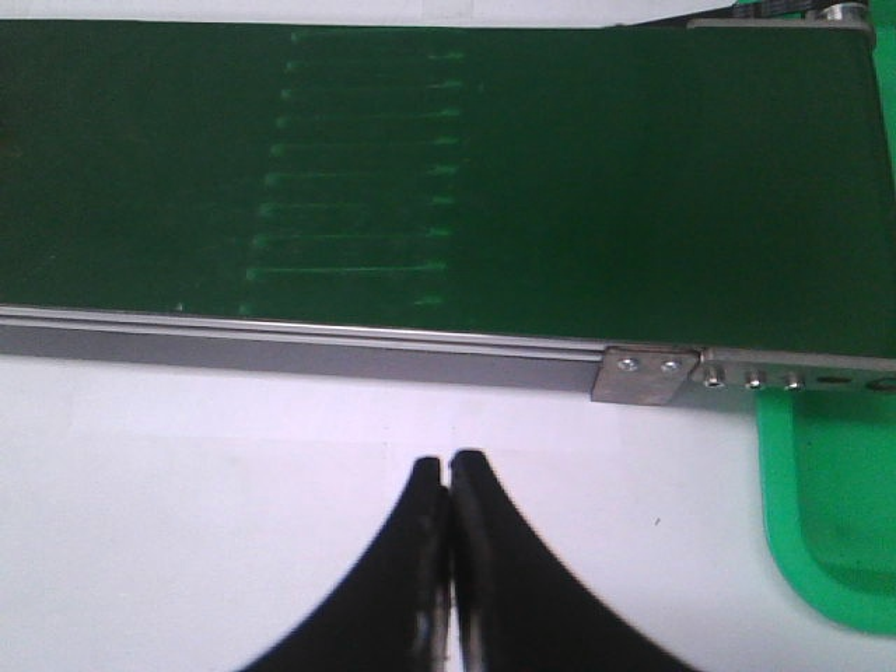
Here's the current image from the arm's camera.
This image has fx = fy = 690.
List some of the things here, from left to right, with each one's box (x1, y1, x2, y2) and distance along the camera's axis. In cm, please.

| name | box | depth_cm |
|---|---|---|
| dark green metal panel | [0, 21, 896, 357] | 27.8 |
| green plastic tray | [757, 6, 896, 634] | 30.1 |

